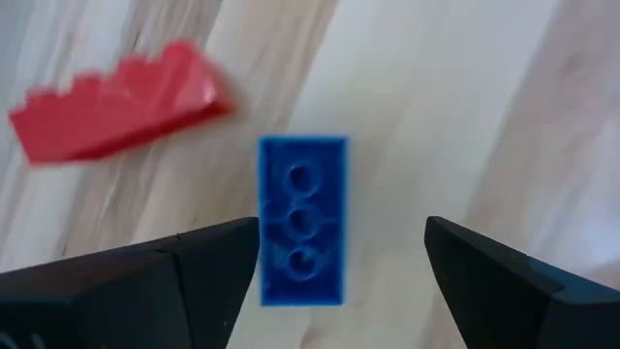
Operator: If the photo were flipped upside down, which of the blue block at [308, 222] or the red block at [121, 110] would end up nearer the top edge?
Robot: the blue block
Operator: With pixel rows counted downward from the top edge, which has the smaller row number, the blue block at [308, 222] or the red block at [121, 110]?
Robot: the red block
Operator: If x increases rightward in the image, is the image x of the red block at [121, 110] minus the image x of the blue block at [308, 222] positive or negative?
Robot: negative
